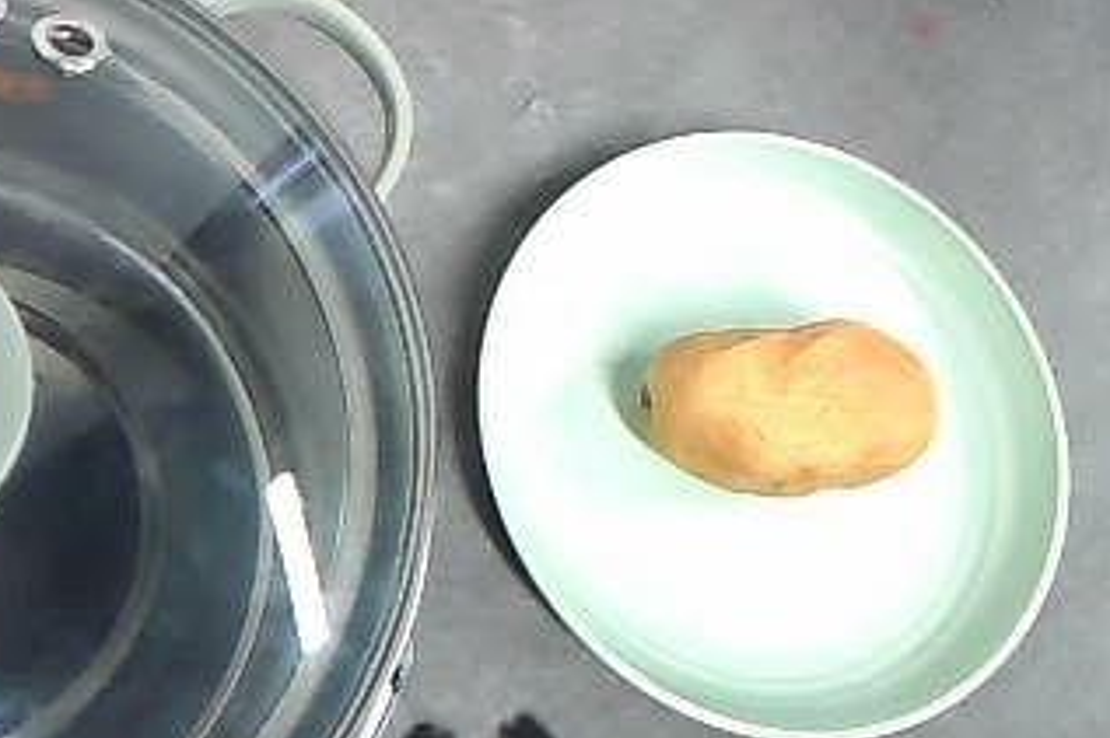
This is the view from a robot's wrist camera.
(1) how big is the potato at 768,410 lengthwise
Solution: Around 8.7 centimeters.
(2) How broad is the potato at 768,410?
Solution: Around 5.0 centimeters.
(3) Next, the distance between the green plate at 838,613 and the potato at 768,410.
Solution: Around 8.4 centimeters.
